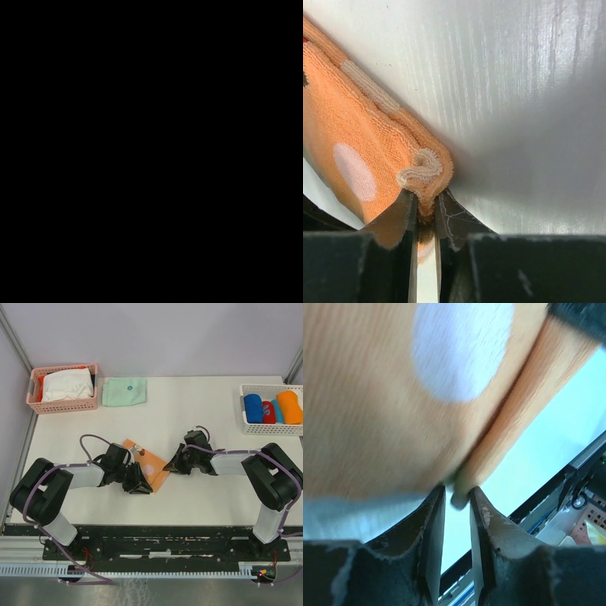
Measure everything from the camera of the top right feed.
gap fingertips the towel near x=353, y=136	5.5 cm
